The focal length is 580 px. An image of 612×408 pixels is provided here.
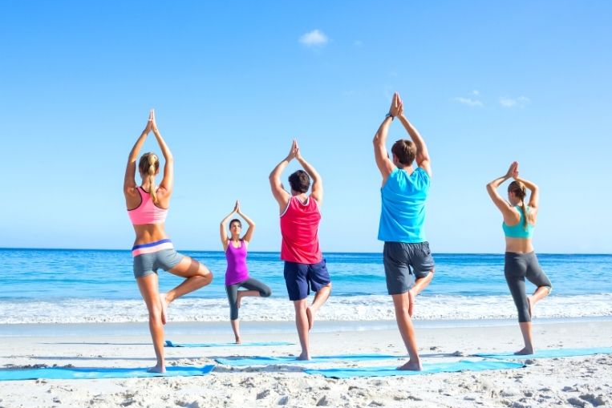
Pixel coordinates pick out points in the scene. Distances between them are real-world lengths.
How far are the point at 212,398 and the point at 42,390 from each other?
141cm

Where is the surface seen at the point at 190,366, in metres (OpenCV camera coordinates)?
(-1.08, 1.53, 5.46)

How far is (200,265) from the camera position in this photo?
17.1ft

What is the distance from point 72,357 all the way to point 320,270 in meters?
3.00

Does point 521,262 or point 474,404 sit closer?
point 474,404

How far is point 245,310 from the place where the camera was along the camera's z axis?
12722 millimetres

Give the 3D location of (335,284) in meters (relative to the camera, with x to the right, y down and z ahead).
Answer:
(1.30, 3.54, 25.42)

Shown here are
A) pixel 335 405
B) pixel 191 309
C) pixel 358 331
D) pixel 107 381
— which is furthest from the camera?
pixel 191 309

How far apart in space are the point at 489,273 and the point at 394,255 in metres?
30.4

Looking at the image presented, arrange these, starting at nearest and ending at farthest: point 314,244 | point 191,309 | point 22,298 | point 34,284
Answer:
point 314,244
point 191,309
point 22,298
point 34,284

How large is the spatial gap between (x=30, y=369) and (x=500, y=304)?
1309 cm

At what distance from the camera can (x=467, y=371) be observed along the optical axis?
5217 millimetres

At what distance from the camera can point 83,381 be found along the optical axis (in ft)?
15.8

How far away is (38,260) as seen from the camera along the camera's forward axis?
45.3 meters

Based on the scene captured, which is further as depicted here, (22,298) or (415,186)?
(22,298)

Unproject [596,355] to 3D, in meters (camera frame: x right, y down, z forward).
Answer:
(3.15, 1.64, 6.30)

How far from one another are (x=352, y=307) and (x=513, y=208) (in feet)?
28.9

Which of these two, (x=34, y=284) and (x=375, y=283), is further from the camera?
(x=375, y=283)

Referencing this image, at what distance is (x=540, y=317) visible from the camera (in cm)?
1253

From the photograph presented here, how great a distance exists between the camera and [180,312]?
41.2 feet

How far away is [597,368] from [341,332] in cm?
459

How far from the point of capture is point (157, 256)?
193 inches

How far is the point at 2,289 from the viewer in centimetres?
1950
